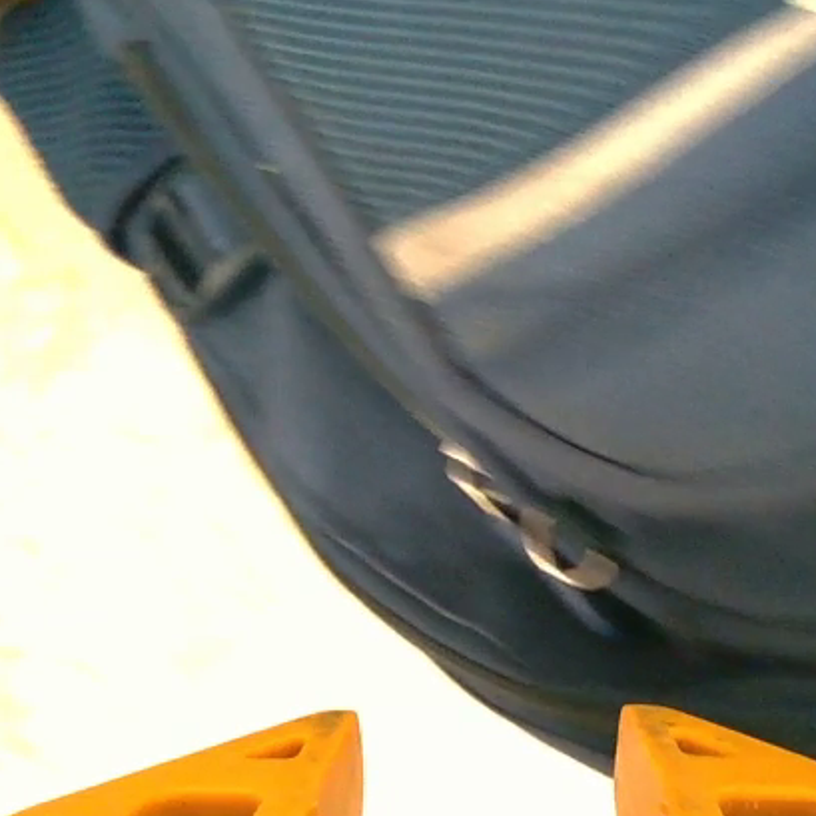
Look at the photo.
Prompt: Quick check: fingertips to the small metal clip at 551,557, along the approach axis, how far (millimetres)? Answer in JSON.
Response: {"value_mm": 33}

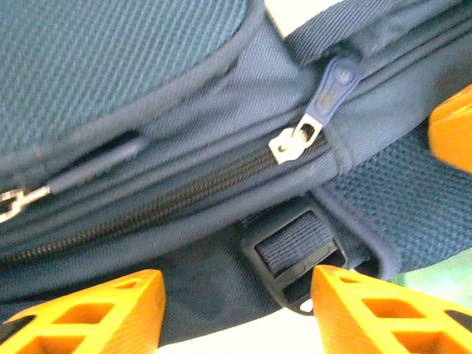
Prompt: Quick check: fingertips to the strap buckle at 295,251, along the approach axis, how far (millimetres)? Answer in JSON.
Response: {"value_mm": 14}

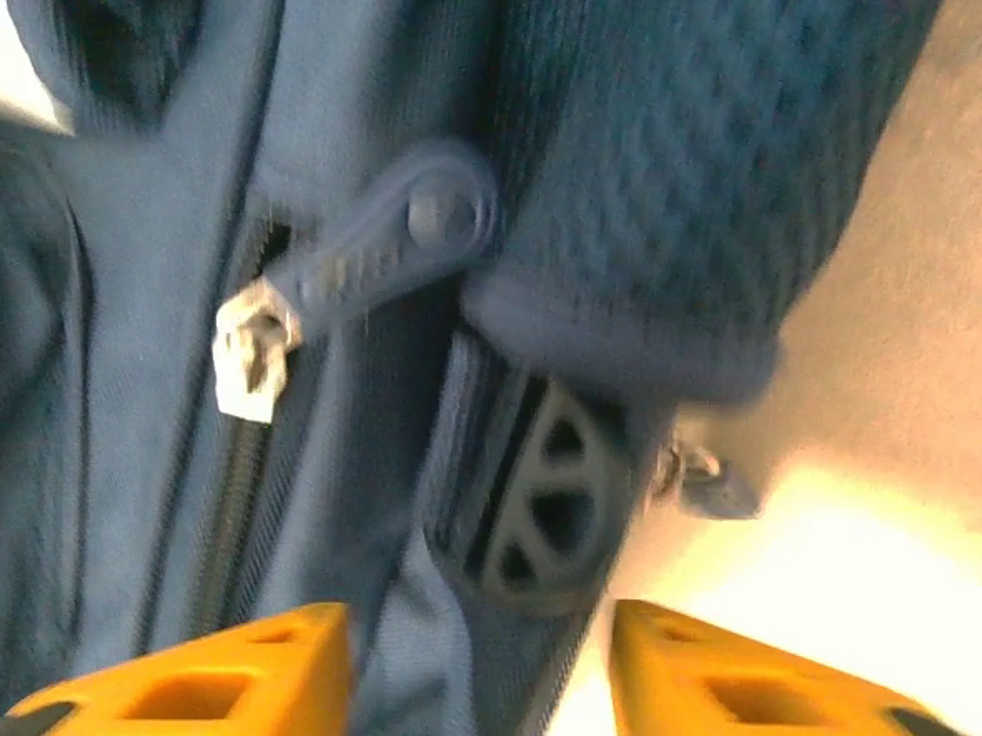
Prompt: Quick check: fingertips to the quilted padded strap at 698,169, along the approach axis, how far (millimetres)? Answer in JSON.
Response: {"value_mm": 8}

